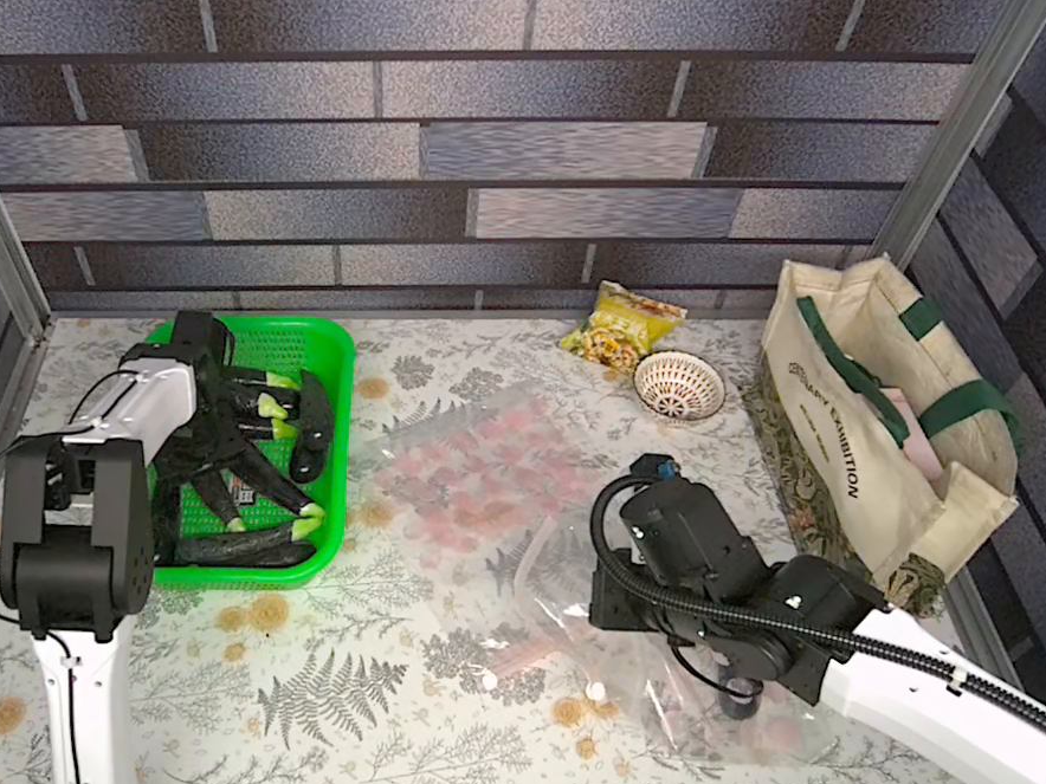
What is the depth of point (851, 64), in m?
0.988
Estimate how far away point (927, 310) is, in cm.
92.6
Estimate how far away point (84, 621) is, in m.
0.600
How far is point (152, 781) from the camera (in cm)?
84.1
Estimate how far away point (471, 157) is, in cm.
108.3
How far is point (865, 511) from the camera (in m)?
0.878
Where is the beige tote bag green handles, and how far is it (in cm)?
(915, 448), 91.1 cm
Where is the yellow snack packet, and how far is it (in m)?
(622, 326), 1.162 m
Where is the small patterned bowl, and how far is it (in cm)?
(676, 382), 113.3 cm
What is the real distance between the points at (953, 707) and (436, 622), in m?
0.540
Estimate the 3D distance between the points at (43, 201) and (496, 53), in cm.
61.0
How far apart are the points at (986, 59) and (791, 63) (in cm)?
20.3
